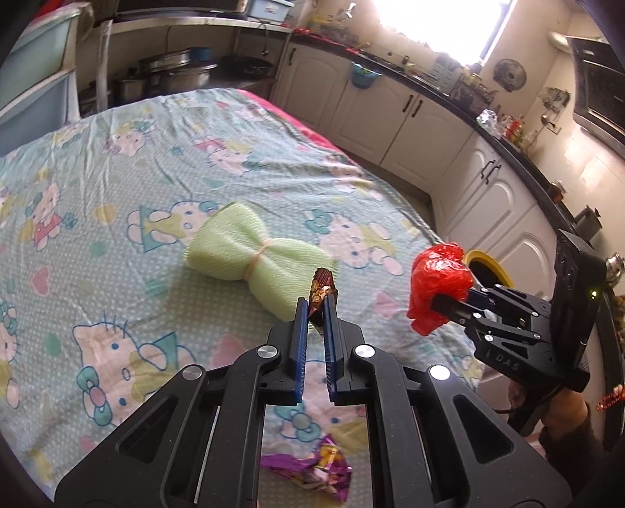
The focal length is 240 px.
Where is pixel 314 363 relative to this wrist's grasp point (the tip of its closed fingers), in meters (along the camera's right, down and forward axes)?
(0.002, 0.061, 0.057)

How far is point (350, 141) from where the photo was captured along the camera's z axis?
56.89 inches

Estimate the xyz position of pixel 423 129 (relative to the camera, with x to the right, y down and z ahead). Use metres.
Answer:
(0.675, -0.724, 1.226)

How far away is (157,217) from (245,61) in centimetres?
128.9

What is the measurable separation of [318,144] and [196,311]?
372 mm

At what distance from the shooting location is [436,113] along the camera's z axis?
1.122 meters

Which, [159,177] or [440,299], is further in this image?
[159,177]

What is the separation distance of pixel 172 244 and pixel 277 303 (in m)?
0.121

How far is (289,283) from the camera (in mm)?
191

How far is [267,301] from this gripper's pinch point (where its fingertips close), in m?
0.069

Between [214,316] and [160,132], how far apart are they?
32.7cm

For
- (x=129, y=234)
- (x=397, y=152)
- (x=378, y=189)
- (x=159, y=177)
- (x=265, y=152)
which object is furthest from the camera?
(x=397, y=152)

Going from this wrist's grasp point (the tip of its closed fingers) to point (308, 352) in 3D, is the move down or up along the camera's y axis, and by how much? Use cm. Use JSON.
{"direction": "down", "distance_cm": 5.3}

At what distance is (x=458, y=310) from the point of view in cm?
16.4

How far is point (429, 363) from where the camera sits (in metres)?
0.220

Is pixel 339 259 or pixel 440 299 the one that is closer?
pixel 440 299

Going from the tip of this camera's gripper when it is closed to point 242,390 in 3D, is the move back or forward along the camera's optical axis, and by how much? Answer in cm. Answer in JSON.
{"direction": "back", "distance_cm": 7.5}

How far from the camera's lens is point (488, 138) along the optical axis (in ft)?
2.980

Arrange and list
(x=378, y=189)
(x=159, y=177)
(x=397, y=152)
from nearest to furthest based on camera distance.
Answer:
(x=159, y=177) → (x=378, y=189) → (x=397, y=152)

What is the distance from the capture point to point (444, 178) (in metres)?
1.357

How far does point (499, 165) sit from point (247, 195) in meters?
1.128

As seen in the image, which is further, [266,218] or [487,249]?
[487,249]

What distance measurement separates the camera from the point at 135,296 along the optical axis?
16.4 cm

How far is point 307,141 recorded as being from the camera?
41.4 cm

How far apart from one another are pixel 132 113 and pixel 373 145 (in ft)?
4.556

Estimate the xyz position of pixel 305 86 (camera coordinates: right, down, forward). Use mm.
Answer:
(-43, -1000, 1245)

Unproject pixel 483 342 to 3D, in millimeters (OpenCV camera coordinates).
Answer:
(120, 65, 129)
